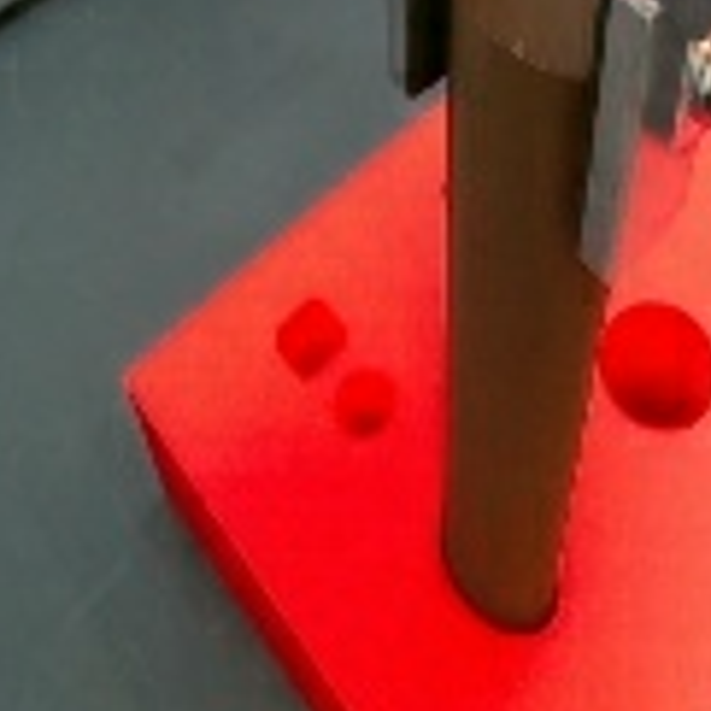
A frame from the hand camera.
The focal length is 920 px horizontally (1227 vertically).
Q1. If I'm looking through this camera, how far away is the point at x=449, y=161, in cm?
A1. 15.8

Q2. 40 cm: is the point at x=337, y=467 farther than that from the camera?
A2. nope

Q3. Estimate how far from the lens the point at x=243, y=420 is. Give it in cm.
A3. 27.1

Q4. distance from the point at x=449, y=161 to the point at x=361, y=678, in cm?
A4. 11.5

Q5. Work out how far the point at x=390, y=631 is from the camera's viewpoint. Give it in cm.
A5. 23.9

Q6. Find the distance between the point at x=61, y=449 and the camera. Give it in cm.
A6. 33.2

